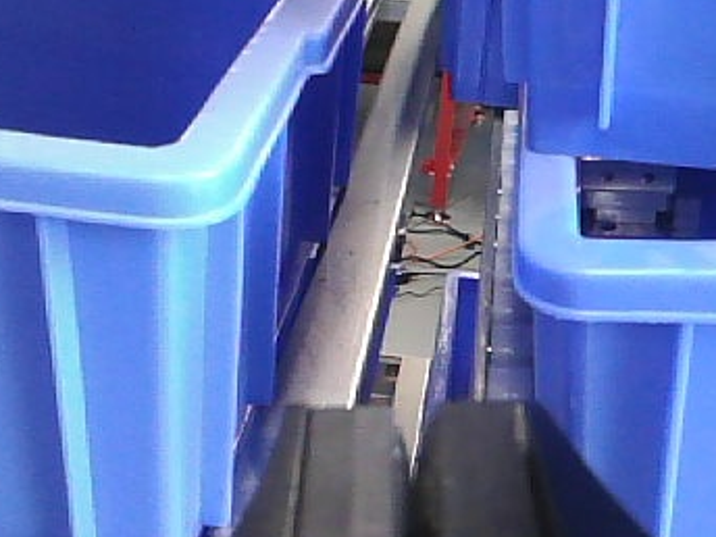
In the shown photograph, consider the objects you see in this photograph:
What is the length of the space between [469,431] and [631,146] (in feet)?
0.681

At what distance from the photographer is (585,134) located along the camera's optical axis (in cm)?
29.8

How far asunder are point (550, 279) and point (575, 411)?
0.149 feet

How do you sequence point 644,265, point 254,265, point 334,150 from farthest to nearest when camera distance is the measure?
point 334,150 → point 254,265 → point 644,265

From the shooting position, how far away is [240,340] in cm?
35.7

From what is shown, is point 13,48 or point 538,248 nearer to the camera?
point 538,248

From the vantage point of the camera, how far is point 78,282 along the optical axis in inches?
10.88

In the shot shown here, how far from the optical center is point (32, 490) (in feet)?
1.043

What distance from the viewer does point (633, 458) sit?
11.42 inches

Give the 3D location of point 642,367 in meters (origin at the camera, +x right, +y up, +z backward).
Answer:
(0.075, -0.026, -0.272)

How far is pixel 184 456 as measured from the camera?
31.5 centimetres

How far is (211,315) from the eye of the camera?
30.7 cm

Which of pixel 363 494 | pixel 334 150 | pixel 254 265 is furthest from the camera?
pixel 334 150

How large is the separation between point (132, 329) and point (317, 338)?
156mm

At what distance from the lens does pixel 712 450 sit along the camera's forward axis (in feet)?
0.941

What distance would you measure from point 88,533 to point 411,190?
311mm

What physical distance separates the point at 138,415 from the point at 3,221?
0.226 ft

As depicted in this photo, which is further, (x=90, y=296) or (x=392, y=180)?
(x=392, y=180)

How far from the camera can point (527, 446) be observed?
0.101 metres

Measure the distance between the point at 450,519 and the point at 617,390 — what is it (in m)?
0.196

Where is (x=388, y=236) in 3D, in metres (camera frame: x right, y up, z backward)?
(0.015, 0.016, -0.514)

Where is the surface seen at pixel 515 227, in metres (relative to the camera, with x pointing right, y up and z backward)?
(0.044, 0.011, -0.284)

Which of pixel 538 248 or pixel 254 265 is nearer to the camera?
pixel 538 248
